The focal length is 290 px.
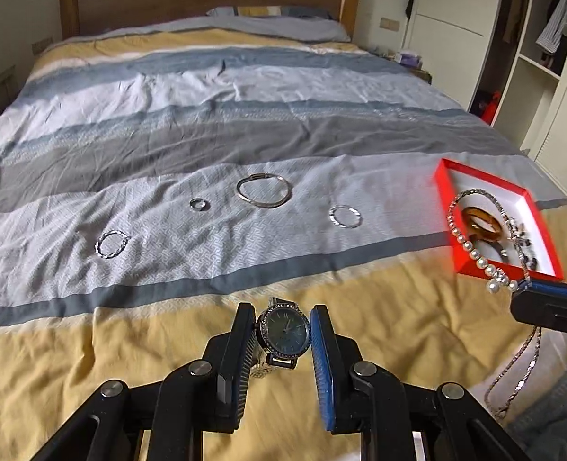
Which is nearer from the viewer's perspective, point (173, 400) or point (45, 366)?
point (173, 400)

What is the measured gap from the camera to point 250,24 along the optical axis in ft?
4.04

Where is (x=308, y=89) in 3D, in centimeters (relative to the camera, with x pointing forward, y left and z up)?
(70.5, -6.5, 37.0)

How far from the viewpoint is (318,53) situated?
1.09 m

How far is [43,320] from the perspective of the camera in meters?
0.21

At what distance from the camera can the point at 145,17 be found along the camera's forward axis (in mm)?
1209

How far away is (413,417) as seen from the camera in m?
0.06

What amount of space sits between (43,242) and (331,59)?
3.720 feet

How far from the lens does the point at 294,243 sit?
318 mm

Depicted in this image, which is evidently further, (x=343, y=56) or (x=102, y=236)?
(x=343, y=56)

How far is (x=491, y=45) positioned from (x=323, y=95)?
4.568ft

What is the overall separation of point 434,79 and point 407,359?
2.03m

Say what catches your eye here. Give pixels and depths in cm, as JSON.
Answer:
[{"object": "watch", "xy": [282, 332], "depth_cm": 11.2}]

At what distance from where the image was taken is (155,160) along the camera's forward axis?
407mm

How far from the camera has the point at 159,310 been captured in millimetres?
245

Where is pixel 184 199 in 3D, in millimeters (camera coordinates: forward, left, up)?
(350, 123, 39)

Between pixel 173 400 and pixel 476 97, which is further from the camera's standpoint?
pixel 476 97

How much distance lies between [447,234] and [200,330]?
33.4cm
